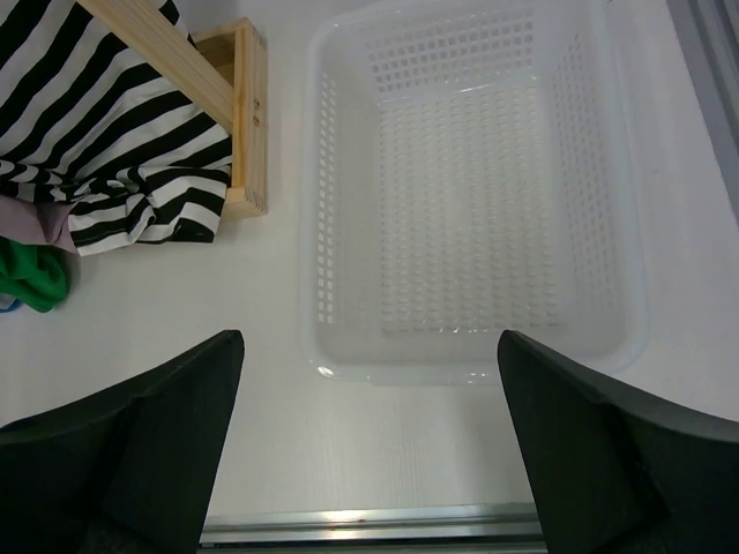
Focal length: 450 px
* **distance from camera to pixel (38, 336):** 592mm
* **pixel (241, 419) range from camera:** 491mm
* **measured depth of pixel (251, 509):** 469mm
* **depth reading for pixel (54, 59):** 416mm
* **dist pixel (38, 336) to pixel (686, 381):** 744mm
* **pixel (717, 55) distance from viewpoint:** 441mm
* **pixel (89, 68) z distance from camera:** 445mm
* **sensor-to-pixel (686, 381) distance:** 387mm
